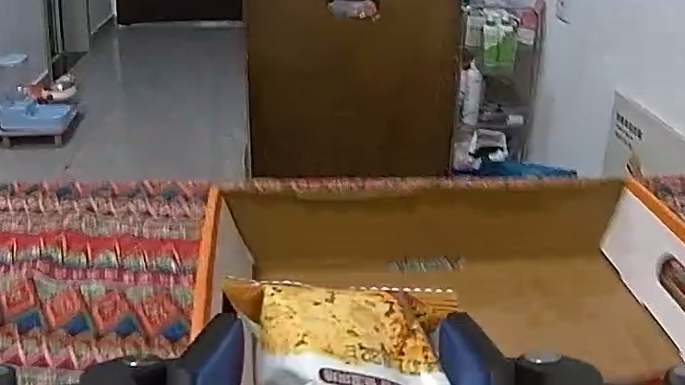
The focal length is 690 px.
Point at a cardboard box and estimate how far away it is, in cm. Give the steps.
Location: (351, 30)
Opposite edges: (247, 60), (457, 60)
Size in pixels = 457 - 247 = 210 px
True size ~ 36.5 cm
Distance = focal length * true size / size in pixels = 690 * 36.5 / 210 = 119.9 cm
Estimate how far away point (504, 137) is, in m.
2.158
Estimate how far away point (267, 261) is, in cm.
50.5
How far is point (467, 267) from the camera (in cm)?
51.8
